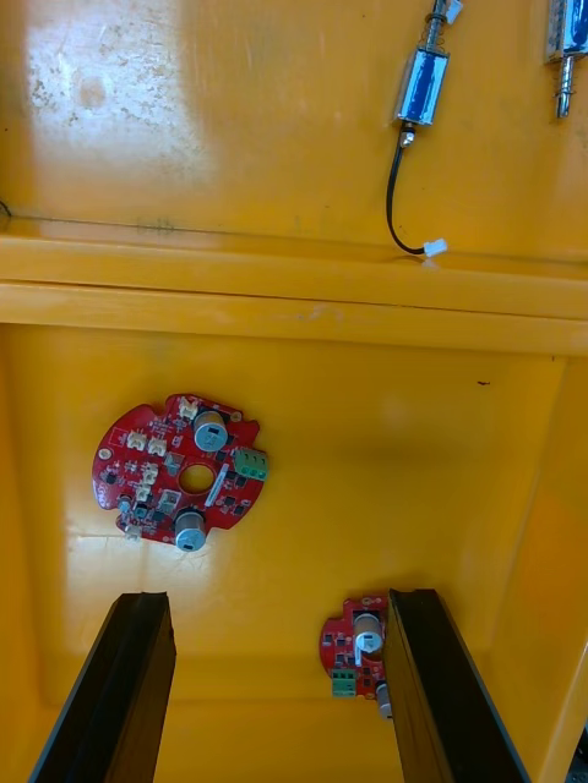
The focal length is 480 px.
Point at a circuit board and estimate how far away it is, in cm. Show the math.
Location: (141, 466)
Endpoints: (93, 488), (254, 450)
Size in the image = √((254 - 93)² + (488 - 450)²) = 165 px
Physical size ≈ 8.7 cm
Distance from the camera = focal length · physical size / size in the image = 480 · 8.7 / 165 = 25.3 cm
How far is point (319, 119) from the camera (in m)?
0.220
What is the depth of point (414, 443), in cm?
27.4
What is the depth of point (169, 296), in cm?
17.6
